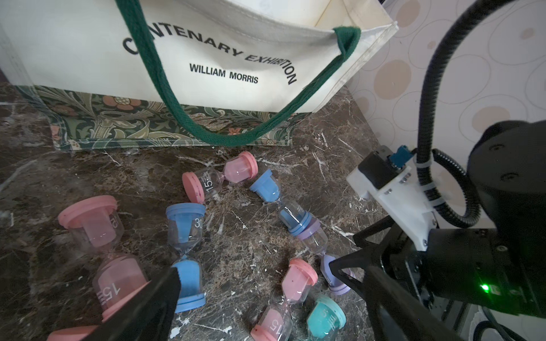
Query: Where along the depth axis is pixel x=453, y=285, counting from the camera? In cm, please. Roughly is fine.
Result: 16 cm
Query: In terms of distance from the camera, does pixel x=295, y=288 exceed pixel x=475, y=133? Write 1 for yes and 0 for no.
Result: 0
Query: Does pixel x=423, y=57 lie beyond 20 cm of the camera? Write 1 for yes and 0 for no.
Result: 1
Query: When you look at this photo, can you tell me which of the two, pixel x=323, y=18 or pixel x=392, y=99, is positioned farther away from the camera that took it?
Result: Pixel x=392, y=99
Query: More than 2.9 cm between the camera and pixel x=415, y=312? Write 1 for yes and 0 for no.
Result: 1
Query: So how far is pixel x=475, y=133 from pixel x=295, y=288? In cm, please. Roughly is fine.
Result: 56 cm
